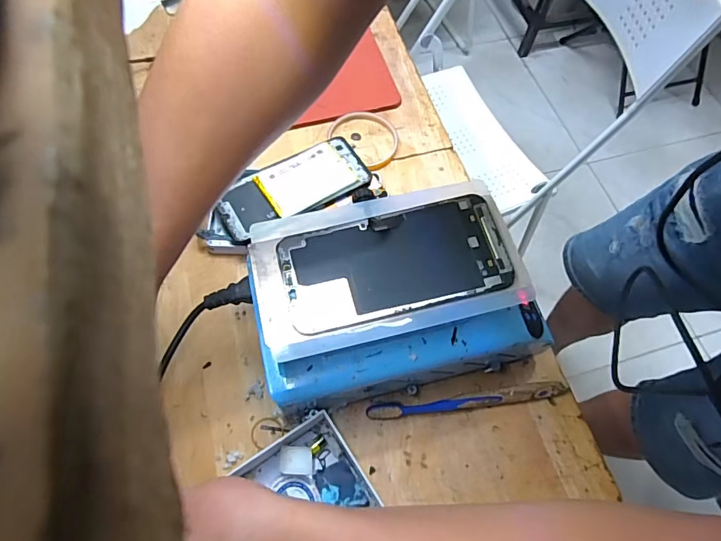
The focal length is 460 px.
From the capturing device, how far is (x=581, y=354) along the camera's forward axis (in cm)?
116.6

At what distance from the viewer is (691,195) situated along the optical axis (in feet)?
1.815

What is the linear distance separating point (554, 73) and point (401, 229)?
5.030 feet

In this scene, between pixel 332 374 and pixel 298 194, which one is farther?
pixel 298 194

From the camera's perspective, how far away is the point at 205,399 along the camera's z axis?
0.408m

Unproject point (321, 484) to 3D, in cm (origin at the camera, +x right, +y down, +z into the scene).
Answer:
(-3.3, 17.8, 38.0)

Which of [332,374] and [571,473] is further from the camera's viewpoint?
[571,473]

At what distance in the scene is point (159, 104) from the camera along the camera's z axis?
23.4 centimetres

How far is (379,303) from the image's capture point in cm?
31.0

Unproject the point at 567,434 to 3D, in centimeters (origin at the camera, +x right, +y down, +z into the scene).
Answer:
(18.6, 14.7, 40.9)

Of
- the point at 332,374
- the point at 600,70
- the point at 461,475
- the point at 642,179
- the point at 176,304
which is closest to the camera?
the point at 332,374

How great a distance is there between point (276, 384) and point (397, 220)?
15.3 centimetres

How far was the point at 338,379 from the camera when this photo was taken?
13.69 inches

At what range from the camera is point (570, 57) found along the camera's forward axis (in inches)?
62.98

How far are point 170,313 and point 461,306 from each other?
29.0 centimetres

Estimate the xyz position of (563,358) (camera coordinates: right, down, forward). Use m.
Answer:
(0.525, 0.228, 1.178)

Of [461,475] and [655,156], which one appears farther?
[655,156]

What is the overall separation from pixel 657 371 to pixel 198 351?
45.53 inches

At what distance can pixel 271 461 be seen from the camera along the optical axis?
15.15 inches

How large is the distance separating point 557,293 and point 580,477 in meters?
0.879

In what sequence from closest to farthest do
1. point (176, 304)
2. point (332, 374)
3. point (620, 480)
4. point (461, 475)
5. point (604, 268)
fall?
point (332, 374) < point (461, 475) < point (176, 304) < point (604, 268) < point (620, 480)

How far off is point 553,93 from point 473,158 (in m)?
0.808

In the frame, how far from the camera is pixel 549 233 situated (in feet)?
4.264
